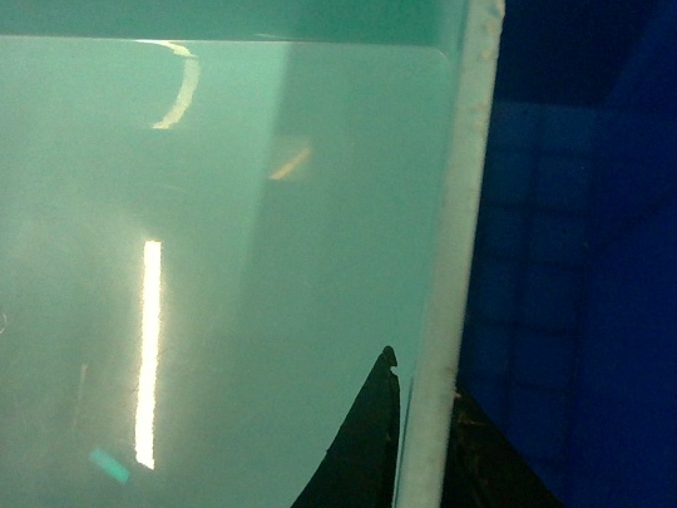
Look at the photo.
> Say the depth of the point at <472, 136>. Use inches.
I'd say 2.5 inches.
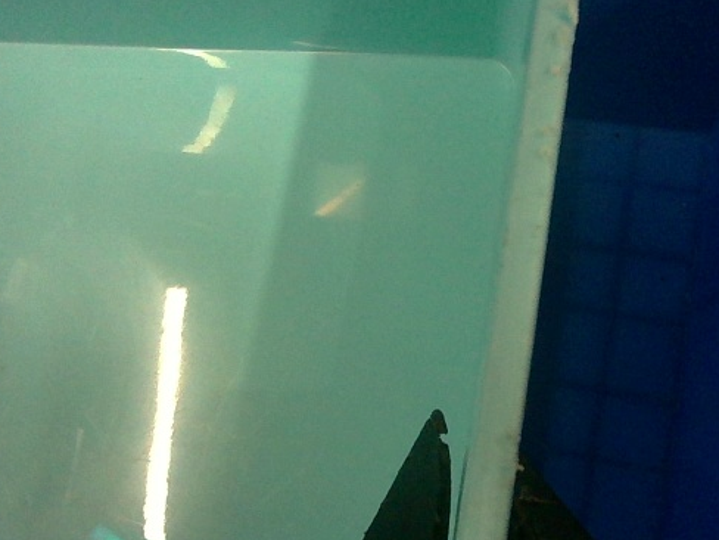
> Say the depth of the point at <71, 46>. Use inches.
I'd say 7.6 inches.
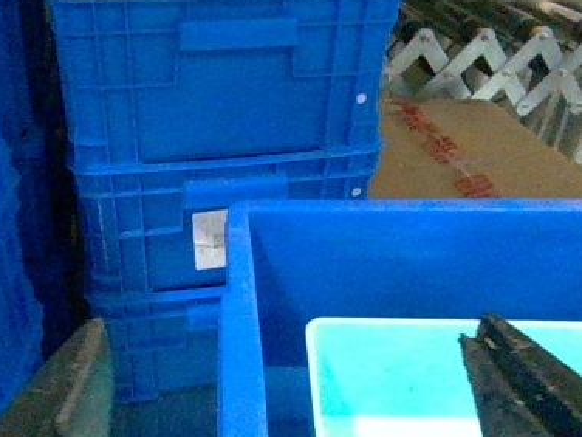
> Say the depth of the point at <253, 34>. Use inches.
I'd say 21.4 inches.
